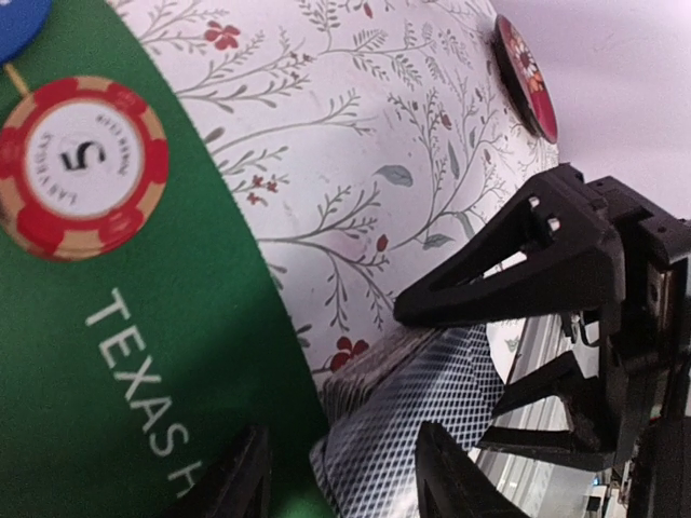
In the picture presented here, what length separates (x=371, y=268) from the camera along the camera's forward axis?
0.463ft

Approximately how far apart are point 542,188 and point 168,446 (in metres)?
0.143

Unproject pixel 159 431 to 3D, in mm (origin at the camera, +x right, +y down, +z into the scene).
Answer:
(-46, 44, 76)

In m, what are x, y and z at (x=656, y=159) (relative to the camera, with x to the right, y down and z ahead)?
(0.500, -0.151, 0.424)

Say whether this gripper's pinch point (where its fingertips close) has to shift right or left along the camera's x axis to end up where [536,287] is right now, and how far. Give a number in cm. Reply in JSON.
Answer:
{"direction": "right", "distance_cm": 5.4}

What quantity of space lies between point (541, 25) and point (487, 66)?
0.234 metres

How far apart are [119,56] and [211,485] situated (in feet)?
0.361

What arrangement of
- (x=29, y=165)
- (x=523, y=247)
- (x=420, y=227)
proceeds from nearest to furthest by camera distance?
(x=29, y=165) < (x=523, y=247) < (x=420, y=227)

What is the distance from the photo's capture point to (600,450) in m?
0.112

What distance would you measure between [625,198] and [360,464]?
128 mm

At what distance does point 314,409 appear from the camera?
0.361 ft

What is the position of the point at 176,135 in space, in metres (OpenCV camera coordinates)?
(-0.046, -0.033, 0.091)

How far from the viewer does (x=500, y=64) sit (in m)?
0.315

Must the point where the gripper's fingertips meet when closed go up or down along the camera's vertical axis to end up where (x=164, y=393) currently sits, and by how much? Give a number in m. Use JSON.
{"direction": "up", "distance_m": 0.017}

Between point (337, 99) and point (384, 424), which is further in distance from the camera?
point (337, 99)

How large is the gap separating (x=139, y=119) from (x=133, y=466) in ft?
0.272

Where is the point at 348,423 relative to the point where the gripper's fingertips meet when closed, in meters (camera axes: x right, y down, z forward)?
(0.001, -0.002, 0.007)

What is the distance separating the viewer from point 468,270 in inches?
5.17

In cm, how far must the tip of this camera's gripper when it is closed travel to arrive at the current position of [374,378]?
2.5

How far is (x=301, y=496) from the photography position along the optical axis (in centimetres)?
10.1

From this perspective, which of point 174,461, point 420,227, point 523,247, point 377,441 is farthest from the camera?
point 420,227

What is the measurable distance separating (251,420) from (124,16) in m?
0.127

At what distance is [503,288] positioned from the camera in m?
0.100

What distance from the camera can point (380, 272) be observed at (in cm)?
14.5

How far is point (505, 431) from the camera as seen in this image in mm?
144

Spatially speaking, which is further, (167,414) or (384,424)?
(384,424)

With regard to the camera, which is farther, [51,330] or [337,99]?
[337,99]
